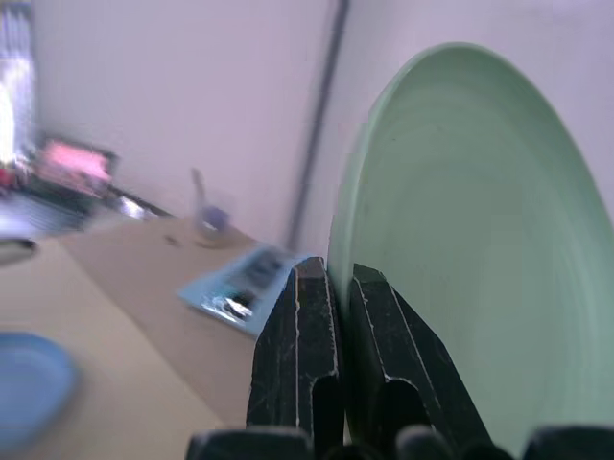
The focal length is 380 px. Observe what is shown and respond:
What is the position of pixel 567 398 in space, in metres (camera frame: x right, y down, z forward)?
(0.113, 0.071, 0.160)

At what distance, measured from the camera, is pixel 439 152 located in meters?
0.142

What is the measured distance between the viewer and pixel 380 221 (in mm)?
120

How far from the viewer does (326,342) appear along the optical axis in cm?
6.4

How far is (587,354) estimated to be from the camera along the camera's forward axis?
174 millimetres

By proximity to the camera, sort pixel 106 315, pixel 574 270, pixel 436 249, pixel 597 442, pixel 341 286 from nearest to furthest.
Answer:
pixel 597 442
pixel 341 286
pixel 436 249
pixel 574 270
pixel 106 315

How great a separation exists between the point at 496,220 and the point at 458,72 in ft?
0.207

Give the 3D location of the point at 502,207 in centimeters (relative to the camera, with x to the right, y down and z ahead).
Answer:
(8.6, -1.0, 16.2)

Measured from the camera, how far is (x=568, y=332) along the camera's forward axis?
0.175 m

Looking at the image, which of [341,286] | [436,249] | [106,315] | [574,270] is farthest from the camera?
[106,315]

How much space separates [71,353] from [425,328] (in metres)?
0.543

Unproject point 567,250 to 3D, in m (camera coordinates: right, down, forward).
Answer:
(0.127, 0.009, 0.179)

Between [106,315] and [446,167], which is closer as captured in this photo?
[446,167]

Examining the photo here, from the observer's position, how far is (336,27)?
873 millimetres

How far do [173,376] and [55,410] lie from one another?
12.9 centimetres

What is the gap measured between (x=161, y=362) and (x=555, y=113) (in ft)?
1.653

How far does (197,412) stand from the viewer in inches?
17.32

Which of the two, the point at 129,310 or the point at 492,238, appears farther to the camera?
the point at 129,310

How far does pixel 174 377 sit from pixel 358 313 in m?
0.478

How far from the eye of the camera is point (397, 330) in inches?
2.63

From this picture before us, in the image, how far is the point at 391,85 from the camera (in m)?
0.115
